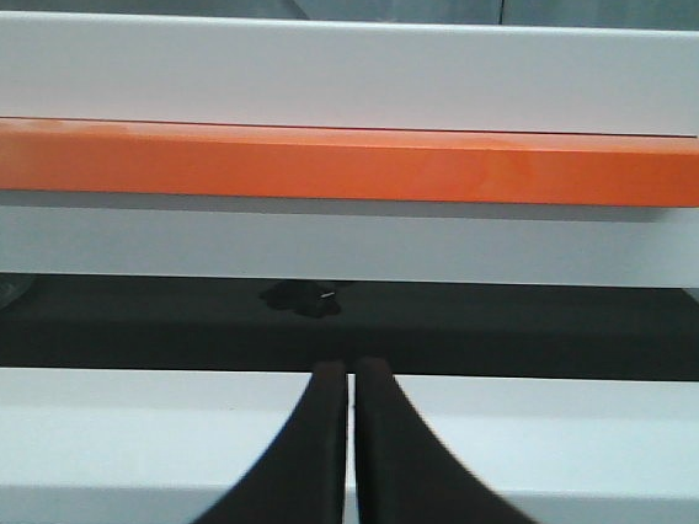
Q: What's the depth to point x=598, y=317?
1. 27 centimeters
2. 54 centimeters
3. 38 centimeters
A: 3.
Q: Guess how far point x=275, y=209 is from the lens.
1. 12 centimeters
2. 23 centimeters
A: 2.
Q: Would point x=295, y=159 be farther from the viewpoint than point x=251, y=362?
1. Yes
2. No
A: 2.
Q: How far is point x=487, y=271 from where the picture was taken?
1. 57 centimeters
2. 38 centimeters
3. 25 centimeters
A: 3.
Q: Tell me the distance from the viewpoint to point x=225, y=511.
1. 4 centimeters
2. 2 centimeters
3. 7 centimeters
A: 3.
